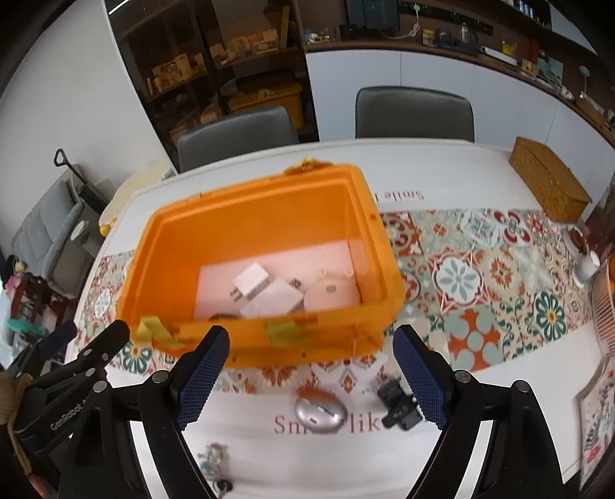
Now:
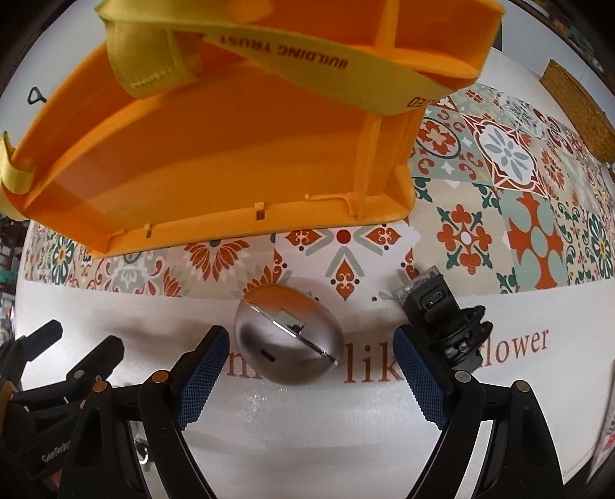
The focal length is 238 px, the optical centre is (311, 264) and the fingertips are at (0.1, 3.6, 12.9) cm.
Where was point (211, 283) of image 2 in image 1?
[276, 387]
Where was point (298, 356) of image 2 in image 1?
[324, 420]
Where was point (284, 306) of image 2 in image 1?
[317, 397]
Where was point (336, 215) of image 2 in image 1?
[342, 353]
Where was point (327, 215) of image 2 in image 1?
[338, 353]
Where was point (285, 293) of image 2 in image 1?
[318, 391]
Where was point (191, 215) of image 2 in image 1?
[263, 352]
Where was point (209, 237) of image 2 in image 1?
[273, 363]
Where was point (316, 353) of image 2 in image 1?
[334, 419]
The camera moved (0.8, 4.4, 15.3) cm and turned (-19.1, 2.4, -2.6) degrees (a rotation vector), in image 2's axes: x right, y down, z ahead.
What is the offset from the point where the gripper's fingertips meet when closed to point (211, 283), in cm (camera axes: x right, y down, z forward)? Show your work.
In image 1: (276, 387)
Lens distortion: noticeable, but triangulation still works here
Without the rotation = (276, 387) rotated by (19.1, -2.4, 2.6) degrees = (266, 297)
Shift in x = 266 - 211 = 55 px
Pixels from centre = 266 - 311 = -45 px
Depth = (focal length · move right - pixels from centre · move ahead) / shift = (238 · 0.8 - (-45) · 15.3) / 55 = (190.4 - (-688.5)) / 55 = 878.9 / 55 = 16.0 cm
Right of the camera ≈ -7.2 cm
Down from the camera ≈ 1.3 cm
From the fingertips = (right, down, depth) - fingertips = (-7.2, 1.3, 16.0) - (0.1, 3.6, 12.9) = (-7.3, -2.3, 3.1) cm
Between the fingers? no
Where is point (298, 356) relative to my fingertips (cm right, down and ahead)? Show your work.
In image 1: (324, 420)
Lens distortion: too large to triangulate
Depth by eye ≈ 11.0 cm
Right of the camera ≈ -0.6 cm
Down from the camera ≈ 4.5 cm
From the fingertips = (right, down, depth) - fingertips = (-0.6, 4.5, 11.0) - (0.1, 3.6, 12.9) = (-0.7, 0.9, -1.9) cm
Between the fingers? yes
